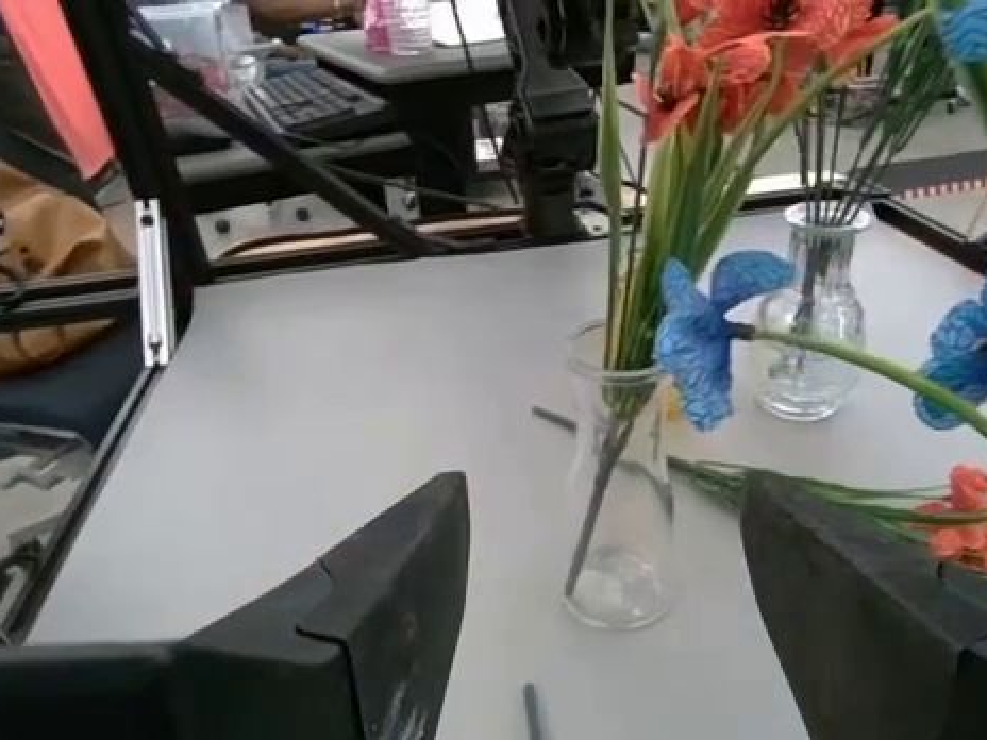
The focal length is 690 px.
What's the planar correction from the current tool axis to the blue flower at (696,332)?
19 millimetres right, 19 millimetres up

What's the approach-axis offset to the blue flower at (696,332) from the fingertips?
roughly 31 millimetres

